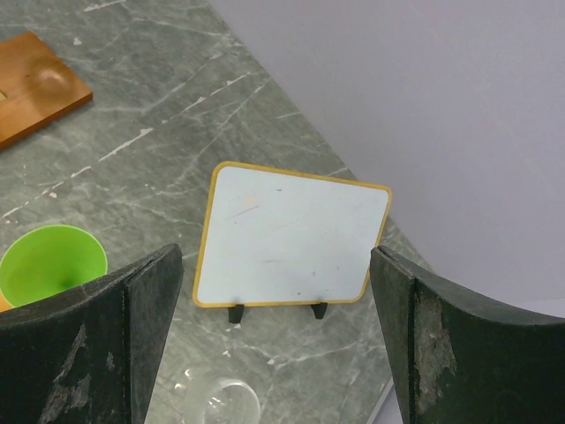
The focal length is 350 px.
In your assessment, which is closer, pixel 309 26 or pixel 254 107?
pixel 309 26

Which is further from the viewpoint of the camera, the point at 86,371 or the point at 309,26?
the point at 309,26

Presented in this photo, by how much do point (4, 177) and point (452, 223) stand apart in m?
0.702

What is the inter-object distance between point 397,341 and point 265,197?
37.4cm

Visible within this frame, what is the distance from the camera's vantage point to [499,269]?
2.043ft

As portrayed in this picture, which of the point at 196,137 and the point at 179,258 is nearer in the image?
the point at 179,258

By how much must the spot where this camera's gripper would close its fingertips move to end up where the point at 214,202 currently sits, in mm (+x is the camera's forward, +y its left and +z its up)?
(300, 94, 26)

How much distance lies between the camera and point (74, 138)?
0.502m

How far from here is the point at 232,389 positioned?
13.27 inches

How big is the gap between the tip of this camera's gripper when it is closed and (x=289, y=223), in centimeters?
35.7

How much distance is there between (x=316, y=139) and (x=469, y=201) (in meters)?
0.308

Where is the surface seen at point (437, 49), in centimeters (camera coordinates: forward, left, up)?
(47.9, -20.7, 22.3)

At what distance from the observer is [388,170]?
661 mm

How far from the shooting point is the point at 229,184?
1.478ft

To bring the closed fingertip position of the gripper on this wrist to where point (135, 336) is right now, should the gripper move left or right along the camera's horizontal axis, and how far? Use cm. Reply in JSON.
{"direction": "left", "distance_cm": 4.2}

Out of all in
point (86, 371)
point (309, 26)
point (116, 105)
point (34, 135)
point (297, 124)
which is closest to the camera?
point (86, 371)

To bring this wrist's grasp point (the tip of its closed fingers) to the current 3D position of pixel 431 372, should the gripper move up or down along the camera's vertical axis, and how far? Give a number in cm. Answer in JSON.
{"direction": "down", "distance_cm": 2.6}

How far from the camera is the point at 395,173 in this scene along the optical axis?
65.6cm

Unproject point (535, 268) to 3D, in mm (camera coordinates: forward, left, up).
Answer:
(573, -411, -99)

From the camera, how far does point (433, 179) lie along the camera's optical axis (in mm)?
608

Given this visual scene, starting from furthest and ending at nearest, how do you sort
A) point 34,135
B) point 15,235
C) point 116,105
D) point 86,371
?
point 116,105, point 34,135, point 15,235, point 86,371

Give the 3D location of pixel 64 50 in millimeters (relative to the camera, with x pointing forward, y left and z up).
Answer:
(532, 349, 246)

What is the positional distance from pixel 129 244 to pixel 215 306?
0.153 m

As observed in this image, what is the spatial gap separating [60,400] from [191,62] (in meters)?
0.651

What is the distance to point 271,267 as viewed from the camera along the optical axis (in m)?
0.518

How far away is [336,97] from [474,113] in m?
0.238

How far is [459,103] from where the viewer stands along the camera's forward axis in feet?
1.654
